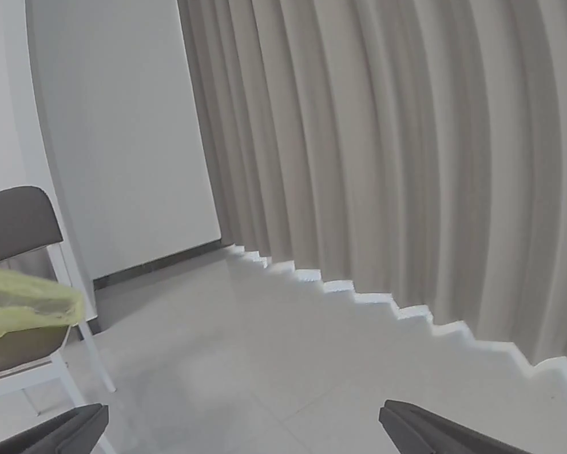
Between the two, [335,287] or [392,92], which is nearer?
[392,92]

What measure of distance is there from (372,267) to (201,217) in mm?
1533

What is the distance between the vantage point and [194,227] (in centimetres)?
236.8

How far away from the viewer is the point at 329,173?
1.432 m

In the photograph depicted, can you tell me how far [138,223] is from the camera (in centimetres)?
208.3

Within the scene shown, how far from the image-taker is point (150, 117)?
207.9 centimetres

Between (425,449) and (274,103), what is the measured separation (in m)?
1.666

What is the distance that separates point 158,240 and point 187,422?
1.670 metres

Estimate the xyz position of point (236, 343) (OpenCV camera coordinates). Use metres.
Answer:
(-0.194, 0.489, 1.174)

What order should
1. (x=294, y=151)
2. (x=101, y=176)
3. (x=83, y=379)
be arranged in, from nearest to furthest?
(x=83, y=379) → (x=294, y=151) → (x=101, y=176)

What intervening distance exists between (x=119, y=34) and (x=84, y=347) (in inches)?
87.18

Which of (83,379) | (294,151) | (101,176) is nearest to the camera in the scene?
(83,379)

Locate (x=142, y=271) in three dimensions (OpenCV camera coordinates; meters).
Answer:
(-1.099, 0.331, 2.128)

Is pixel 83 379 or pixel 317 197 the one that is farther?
pixel 317 197

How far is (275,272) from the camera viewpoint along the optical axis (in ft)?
6.316

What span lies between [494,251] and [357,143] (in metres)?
0.669

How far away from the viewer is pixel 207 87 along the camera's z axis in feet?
6.843

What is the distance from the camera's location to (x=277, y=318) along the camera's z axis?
1349mm

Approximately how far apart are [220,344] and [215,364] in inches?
5.34

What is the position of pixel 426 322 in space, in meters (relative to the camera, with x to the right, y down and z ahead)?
(0.606, 0.379, 1.152)

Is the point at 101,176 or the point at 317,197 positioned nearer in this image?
the point at 317,197

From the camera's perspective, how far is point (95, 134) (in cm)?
184.0

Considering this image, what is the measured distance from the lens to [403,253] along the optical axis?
45.81 inches
